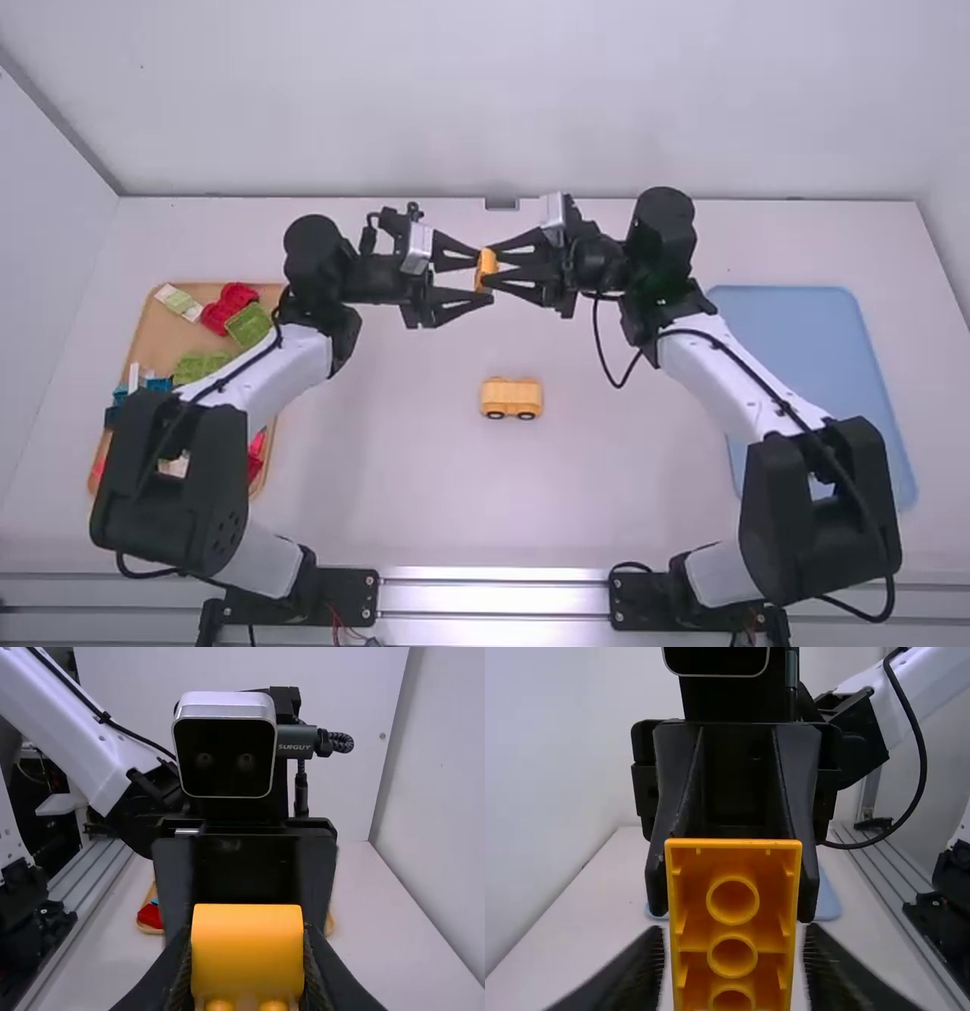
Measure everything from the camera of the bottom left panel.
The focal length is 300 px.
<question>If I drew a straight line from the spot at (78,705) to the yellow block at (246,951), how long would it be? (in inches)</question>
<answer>around 10 inches</answer>
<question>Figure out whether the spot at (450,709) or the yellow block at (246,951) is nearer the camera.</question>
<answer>the yellow block at (246,951)</answer>
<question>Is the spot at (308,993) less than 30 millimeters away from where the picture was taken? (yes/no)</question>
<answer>no</answer>
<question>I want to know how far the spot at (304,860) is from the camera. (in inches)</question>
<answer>around 5 inches</answer>
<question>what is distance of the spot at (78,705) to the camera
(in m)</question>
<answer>around 0.24 meters</answer>
